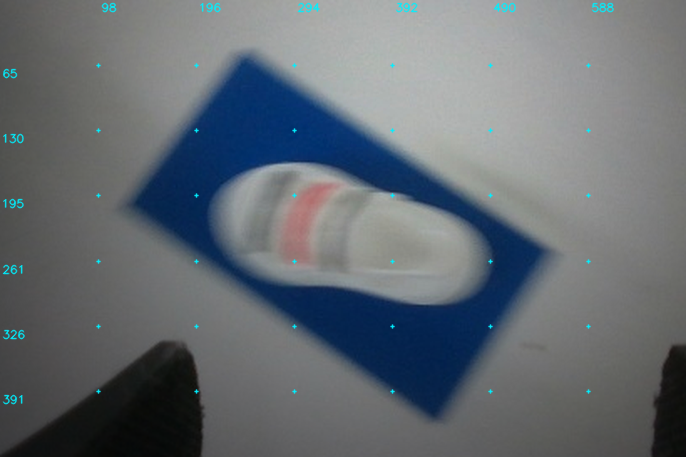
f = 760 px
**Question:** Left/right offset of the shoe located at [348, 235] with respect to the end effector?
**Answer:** left by 2.7 centimetres

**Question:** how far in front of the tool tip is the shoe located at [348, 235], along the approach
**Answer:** ~22.8 centimetres

